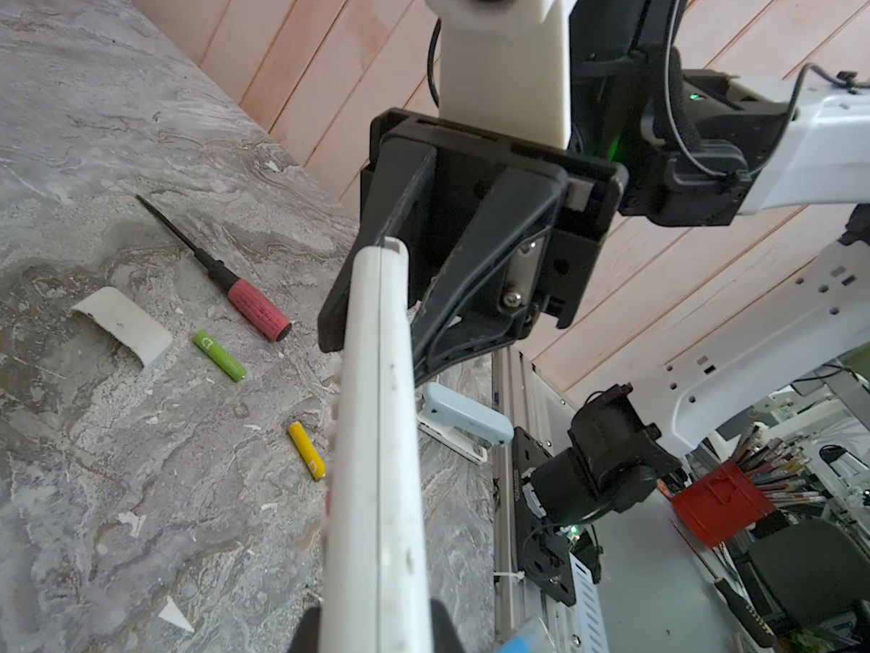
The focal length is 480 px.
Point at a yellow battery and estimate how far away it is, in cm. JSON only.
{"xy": [297, 428], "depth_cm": 35.3}
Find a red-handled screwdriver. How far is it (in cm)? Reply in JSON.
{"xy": [254, 306], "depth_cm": 39.1}
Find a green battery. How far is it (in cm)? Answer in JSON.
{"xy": [206, 342], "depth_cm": 34.5}
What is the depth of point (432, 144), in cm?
18.3
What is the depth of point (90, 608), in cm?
21.5
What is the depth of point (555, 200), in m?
0.17
